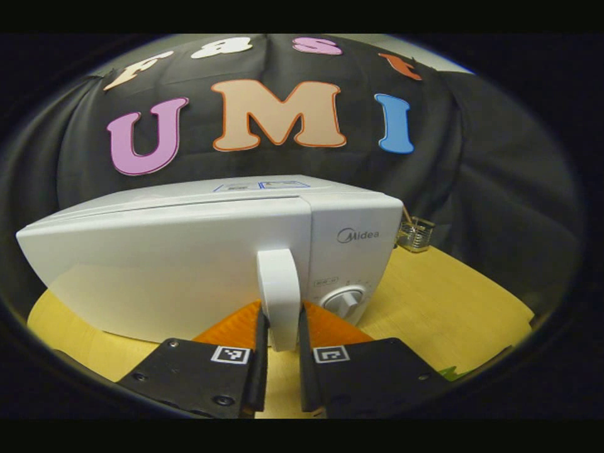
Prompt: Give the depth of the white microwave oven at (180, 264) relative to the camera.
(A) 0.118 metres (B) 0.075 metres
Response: A

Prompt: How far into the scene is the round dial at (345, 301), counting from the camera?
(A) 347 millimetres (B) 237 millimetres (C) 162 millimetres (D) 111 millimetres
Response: C

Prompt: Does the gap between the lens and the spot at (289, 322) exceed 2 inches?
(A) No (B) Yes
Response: B

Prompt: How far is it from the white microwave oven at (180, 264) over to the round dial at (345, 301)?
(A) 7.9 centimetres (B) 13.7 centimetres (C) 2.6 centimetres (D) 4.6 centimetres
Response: B

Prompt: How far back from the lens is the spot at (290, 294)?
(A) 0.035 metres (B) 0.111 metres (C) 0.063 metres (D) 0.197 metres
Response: B

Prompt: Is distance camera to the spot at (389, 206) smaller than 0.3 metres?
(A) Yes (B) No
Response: A

